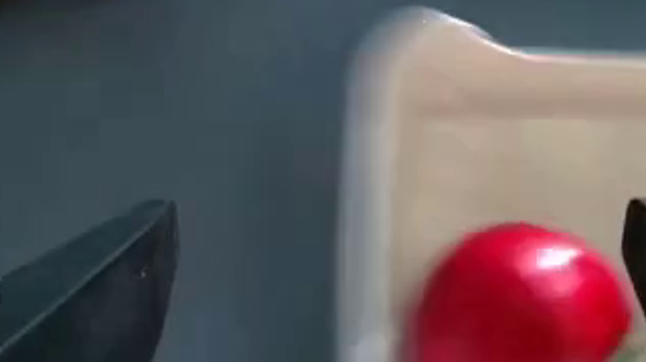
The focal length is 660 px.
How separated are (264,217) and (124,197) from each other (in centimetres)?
6.1

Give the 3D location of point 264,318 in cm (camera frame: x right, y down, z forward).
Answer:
(-2.3, 5.4, 26.6)

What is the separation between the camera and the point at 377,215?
27.2cm

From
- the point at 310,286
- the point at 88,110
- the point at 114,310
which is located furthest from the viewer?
the point at 88,110

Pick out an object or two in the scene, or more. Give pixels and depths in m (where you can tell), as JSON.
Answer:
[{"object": "opaque white basket", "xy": [602, 128], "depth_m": 0.270}, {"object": "glossy red tomato", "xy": [519, 336]}]

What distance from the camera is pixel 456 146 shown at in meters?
0.275

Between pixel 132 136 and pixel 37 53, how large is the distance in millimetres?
65

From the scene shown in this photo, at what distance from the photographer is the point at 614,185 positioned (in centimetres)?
26.6

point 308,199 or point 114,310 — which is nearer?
point 114,310

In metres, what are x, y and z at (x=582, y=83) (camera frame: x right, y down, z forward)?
(0.109, -0.041, 0.268)

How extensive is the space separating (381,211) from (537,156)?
69 millimetres

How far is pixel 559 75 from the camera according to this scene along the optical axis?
27.0 centimetres

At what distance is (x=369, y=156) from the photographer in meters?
0.278

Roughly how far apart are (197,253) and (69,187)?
6.5 cm

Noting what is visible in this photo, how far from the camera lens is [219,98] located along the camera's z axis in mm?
292

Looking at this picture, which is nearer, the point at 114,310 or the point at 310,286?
the point at 114,310

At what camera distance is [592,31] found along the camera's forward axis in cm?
28.3

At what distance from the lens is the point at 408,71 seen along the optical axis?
0.921 ft
